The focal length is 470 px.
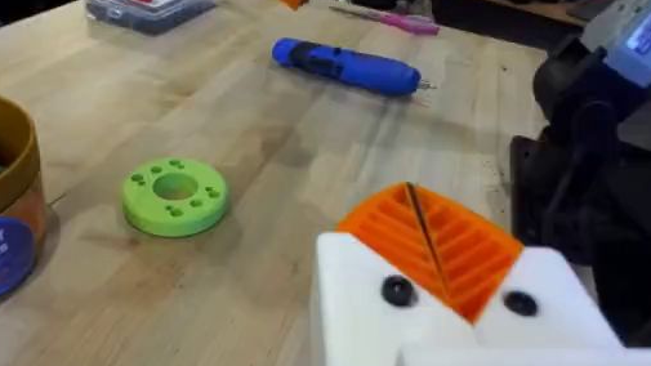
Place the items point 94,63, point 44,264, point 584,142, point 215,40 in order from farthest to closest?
point 215,40, point 94,63, point 584,142, point 44,264

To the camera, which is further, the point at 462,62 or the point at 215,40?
the point at 462,62

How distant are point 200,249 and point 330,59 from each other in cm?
35.5

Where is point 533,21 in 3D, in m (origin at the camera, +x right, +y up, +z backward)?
(0.773, 0.605, -1.810)

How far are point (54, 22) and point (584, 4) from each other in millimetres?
1770

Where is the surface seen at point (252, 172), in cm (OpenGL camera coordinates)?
(-7.3, 1.1, -46.1)

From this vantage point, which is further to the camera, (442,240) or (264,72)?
(264,72)

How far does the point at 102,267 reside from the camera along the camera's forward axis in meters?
0.34

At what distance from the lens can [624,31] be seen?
15.19 inches

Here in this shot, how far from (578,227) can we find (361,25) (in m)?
0.56

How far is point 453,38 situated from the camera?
34.92 inches

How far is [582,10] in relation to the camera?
1694 millimetres

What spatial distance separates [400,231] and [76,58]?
1.933ft

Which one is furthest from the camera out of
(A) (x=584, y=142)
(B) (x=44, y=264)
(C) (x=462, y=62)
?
(C) (x=462, y=62)

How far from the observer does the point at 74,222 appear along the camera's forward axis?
0.37 m

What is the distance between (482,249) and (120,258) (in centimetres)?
29.3

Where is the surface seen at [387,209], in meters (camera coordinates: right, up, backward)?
(0.019, -0.008, -0.148)

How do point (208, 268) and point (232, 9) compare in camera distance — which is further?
point (232, 9)

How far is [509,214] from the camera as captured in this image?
479 millimetres

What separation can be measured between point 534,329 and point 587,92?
14.14 inches

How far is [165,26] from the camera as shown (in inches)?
27.25

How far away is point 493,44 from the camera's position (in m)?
0.90

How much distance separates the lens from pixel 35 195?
0.28 m
